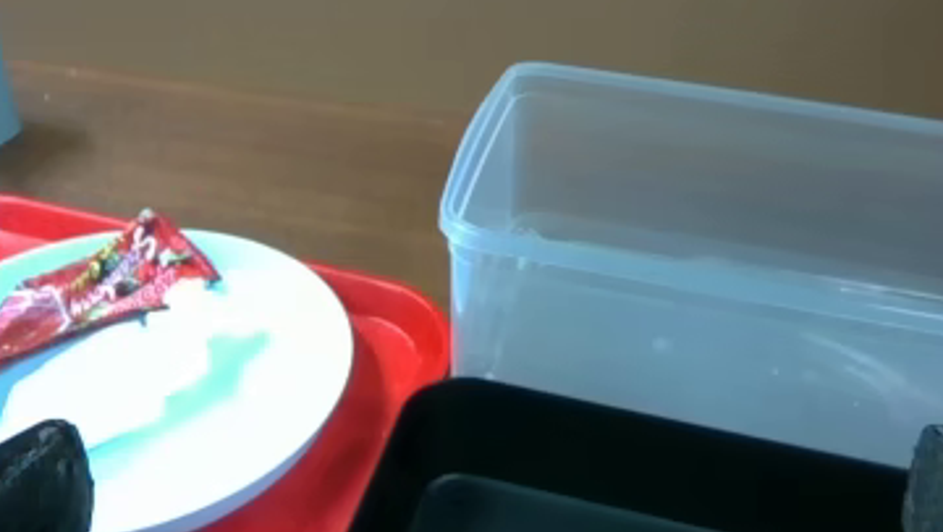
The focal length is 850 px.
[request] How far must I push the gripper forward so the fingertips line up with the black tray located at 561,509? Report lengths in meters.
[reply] About 0.162 meters, forward only.
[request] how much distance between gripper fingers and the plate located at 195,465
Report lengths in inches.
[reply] Approximately 10.2 inches.
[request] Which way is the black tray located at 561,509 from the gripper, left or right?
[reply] right
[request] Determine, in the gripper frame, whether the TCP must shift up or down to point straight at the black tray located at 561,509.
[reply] It's down in the gripper's frame.
